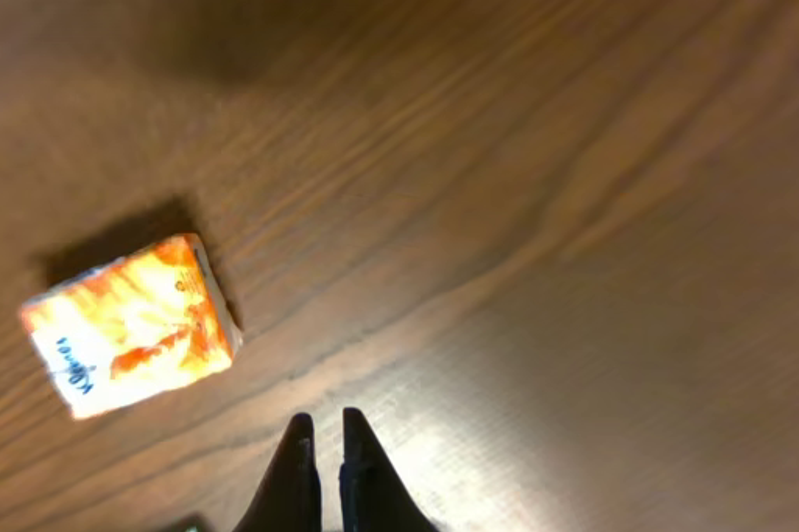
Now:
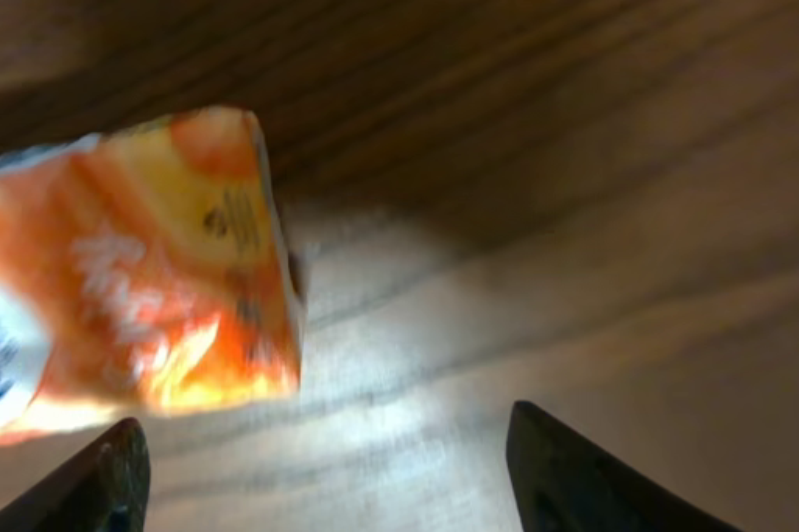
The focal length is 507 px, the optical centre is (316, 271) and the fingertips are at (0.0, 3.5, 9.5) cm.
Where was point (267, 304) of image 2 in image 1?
[212, 322]
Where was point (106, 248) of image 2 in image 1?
[133, 307]
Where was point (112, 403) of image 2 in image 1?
[144, 384]
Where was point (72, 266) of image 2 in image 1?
[119, 318]
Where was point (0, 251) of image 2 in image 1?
[85, 316]
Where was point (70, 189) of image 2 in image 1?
[114, 282]
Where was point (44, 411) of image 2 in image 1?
[111, 393]
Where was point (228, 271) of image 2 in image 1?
[188, 308]
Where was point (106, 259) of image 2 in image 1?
[133, 312]
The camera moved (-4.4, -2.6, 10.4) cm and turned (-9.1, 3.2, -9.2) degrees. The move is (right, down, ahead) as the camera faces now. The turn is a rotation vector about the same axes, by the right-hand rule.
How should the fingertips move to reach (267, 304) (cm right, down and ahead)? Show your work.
Match in image 1: (212, 322)
Lens distortion: small
Without the rotation = (212, 322) rotated by (9.1, -3.2, 9.2) degrees = (182, 222)
Shift in x = 182 - 267 = -85 px
Pixels from centre = 182 - 316 = -134 px
Depth = (focal length * move right - pixels from centre * move ahead) / shift = (507 * (-4.4) - (-134) * 10.4) / (-85) = (-2230.8 - (-1393.6)) / (-85) = -837.2 / (-85) = 9.8 cm
Right of the camera = (x - centre x) * depth / focal length = (267 - 316) * 9.8 / 507 = -0.9 cm
Down from the camera = (y - centre y) * depth / focal length = (304 - 271) * 9.8 / 507 = 0.6 cm
Offset = (right, down, depth) - fingertips = (-0.9, 0.6, 9.8) - (0.0, 3.5, 9.5) = (-0.9, -2.9, 0.3) cm
Between the fingers? no
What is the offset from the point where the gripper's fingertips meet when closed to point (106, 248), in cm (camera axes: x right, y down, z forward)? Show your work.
Match in image 1: (133, 307)
Lens distortion: small
Without the rotation = (133, 307) rotated by (9.1, -3.2, 9.2) degrees = (102, 194)
Shift in y = 194 - 248 = -54 px
Pixels from centre = 194 - 271 = -77 px
Depth = (focal length * move down - pixels from centre * move ahead) / shift = (507 * (-2.6) - (-77) * 10.4) / (-54) = (-1318.2 - (-800.8)) / (-54) = -517.4 / (-54) = 9.6 cm
Right of the camera = (x - centre x) * depth / focal length = (106 - 316) * 9.6 / 507 = -4.0 cm
Down from the camera = (y - centre y) * depth / focal length = (248 - 271) * 9.6 / 507 = -0.4 cm
Offset = (right, down, depth) - fingertips = (-4.0, -0.4, 9.6) - (0.0, 3.5, 9.5) = (-4.0, -3.9, 0.1) cm
Between the fingers? no
